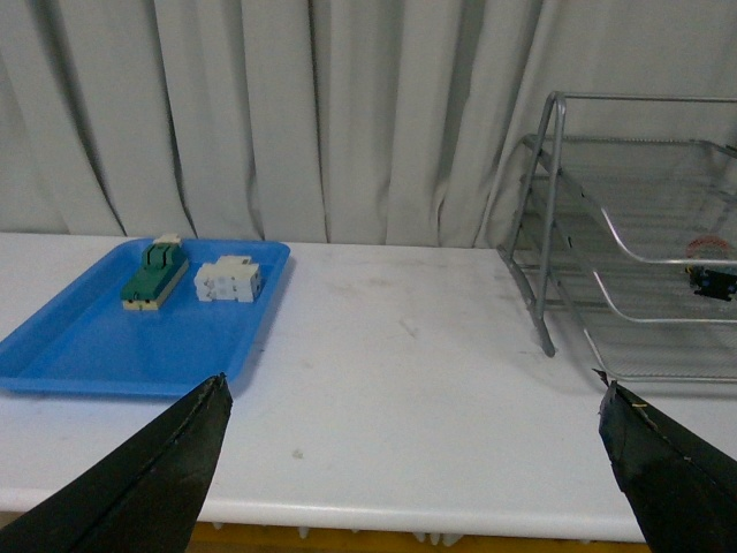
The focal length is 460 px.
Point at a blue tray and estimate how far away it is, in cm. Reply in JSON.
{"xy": [69, 363], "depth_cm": 50.3}
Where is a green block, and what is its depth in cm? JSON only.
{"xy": [153, 278], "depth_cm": 60.5}
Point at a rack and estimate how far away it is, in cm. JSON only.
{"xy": [552, 220], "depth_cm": 53.0}
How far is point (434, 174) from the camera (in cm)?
67.8
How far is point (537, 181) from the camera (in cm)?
65.1
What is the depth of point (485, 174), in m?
0.675
